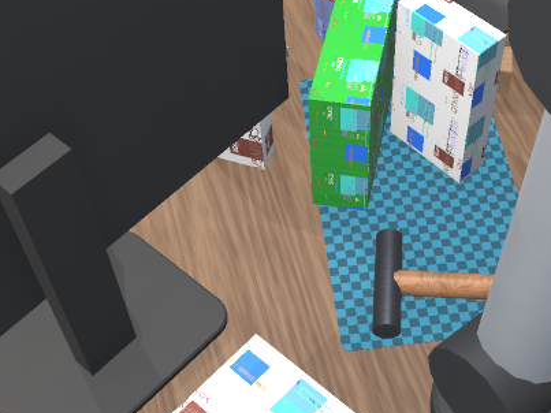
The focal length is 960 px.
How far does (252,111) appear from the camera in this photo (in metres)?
0.902

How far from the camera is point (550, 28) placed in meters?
0.456

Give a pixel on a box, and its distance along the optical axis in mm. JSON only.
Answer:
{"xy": [445, 81], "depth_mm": 928}

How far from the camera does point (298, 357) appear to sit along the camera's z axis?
89.4 centimetres

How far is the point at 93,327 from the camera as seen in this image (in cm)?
84.0

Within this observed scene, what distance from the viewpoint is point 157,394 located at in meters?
0.879

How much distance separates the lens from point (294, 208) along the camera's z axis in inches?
39.47

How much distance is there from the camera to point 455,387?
76.8 cm

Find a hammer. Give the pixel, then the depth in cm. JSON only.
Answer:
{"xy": [479, 285], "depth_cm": 90.2}

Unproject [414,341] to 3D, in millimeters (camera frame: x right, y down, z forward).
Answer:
(131, 127, 897)

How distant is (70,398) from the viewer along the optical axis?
0.870 m
